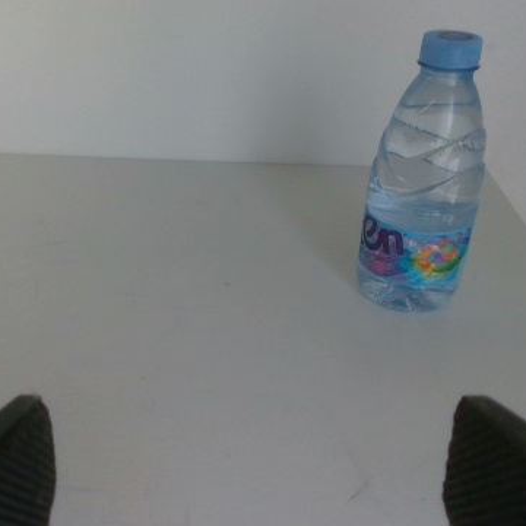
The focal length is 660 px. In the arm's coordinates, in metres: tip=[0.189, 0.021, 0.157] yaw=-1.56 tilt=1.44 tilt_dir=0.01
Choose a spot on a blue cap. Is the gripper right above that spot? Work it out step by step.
Blue cap: pixel (450, 47)
Going straight down, the gripper lands: below the picture
Offset right in the picture ≈ 0.113 m
Offset up in the picture ≈ 0.267 m
Picture right, in the arm's axes = (cos(yaw), sin(yaw)) = (cos(-1.56), sin(-1.56)) = (0.011, -1.000)
Picture up, in the arm's axes = (-sin(yaw), cos(yaw)) = (1.000, 0.011)
Move = offset right * picture right + offset up * picture up = 0.113 * (0.011, -1.000) + 0.267 * (1.000, 0.011) = (0.268, -0.110) m
Goal = tip + move = (0.189, 0.021) + (0.268, -0.110) = (0.457, -0.089) m
Distance to move = sqrt(0.268^2 + (-0.110)^2) = 0.290 m
Lined up (within 0.02 m)? 0.290 >= 0.02, so no
